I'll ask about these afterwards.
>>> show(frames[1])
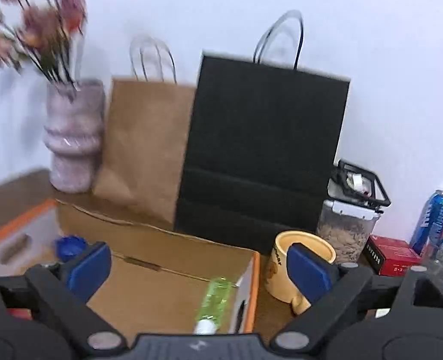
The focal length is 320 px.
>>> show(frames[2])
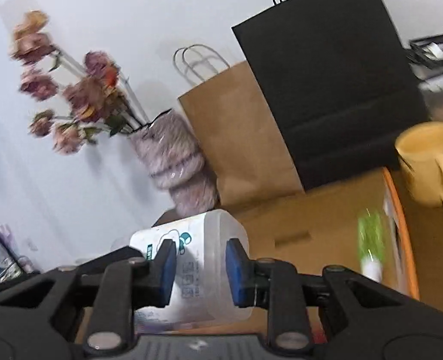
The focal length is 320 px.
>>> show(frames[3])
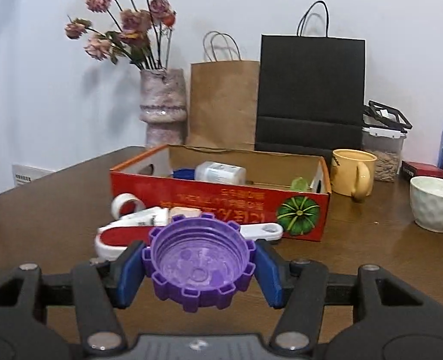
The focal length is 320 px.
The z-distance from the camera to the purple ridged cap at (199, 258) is 5.5 inches.
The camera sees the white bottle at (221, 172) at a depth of 23.1 inches.
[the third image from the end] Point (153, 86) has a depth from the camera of 23.5 inches.
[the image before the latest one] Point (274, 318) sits 2.7 inches from the camera.
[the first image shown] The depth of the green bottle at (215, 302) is 14.9 inches.
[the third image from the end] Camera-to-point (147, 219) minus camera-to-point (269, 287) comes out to 6.3 inches.
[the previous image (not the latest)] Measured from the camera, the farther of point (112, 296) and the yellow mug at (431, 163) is the yellow mug at (431, 163).
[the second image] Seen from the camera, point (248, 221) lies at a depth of 18.9 inches.
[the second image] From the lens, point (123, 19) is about 25.9 inches away.
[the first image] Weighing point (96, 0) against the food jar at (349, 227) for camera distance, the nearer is the food jar at (349, 227).
